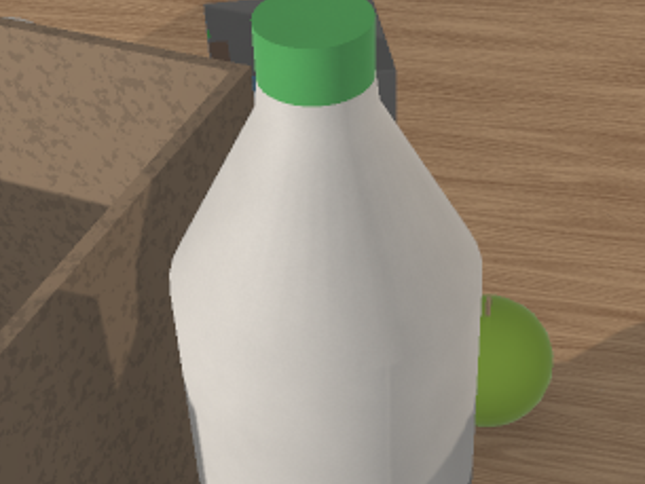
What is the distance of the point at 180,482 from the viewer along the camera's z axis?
505 millimetres

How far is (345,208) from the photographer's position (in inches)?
12.98

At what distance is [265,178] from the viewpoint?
0.332 meters

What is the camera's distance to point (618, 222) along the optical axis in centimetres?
75.5

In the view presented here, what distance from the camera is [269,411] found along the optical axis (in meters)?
0.349

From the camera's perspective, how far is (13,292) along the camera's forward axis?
0.611 m

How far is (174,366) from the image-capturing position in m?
0.476

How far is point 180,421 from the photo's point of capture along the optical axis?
492 millimetres
